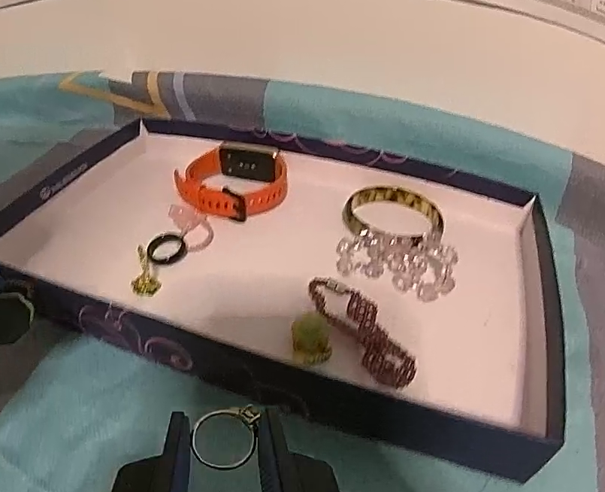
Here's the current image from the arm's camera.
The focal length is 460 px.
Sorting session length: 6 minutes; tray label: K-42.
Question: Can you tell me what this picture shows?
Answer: A gripper holds a thin ring with a small stone in front of a shallow dark-edged box containing an orange-strapped watch, rings, a patterned bangle and beaded jewellery, all on a teal patterned cloth.

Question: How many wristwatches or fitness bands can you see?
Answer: There is one.

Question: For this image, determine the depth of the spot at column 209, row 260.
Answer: 24.5 centimetres.

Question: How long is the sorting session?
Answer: The sorting session is 6 minutes long.

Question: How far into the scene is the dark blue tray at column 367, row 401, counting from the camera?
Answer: 15.2 centimetres.

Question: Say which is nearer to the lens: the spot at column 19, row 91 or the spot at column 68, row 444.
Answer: The spot at column 68, row 444.

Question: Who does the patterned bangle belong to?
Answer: I can't tell from the photo who owns the bangle.

